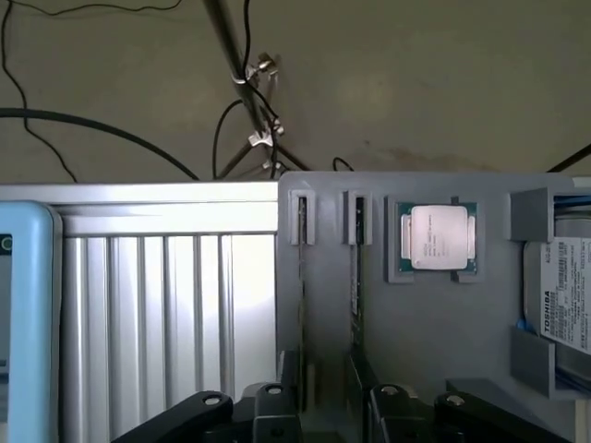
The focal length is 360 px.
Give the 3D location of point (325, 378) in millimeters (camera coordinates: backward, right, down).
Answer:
(-248, 21, 105)

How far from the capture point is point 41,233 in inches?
8.78

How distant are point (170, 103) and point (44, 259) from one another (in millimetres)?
995

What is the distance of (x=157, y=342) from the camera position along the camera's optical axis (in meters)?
0.255

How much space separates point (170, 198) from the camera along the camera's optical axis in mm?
256

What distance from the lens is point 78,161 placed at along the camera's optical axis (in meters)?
1.098

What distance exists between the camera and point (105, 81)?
1.109 meters

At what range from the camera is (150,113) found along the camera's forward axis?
1107 mm

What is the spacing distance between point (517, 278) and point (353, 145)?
2.956 ft

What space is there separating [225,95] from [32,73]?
1.966ft

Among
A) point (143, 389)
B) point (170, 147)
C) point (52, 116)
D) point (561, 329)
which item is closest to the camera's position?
point (561, 329)

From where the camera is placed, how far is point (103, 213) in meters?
0.256

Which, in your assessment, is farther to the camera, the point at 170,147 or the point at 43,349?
the point at 170,147

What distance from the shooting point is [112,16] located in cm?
111.5

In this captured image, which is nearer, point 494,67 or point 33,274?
point 33,274

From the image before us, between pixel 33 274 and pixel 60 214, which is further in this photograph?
pixel 60 214

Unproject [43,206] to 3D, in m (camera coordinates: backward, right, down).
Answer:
(-0.229, -0.160, -0.012)

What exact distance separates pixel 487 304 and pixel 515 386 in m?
0.061

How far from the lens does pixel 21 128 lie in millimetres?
1099

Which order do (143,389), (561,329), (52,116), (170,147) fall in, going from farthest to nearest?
(170,147), (52,116), (143,389), (561,329)

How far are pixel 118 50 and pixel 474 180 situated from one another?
3.953 ft

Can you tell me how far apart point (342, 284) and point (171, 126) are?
101.0 centimetres

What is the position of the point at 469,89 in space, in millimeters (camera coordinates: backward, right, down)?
(-1118, 542, -422)
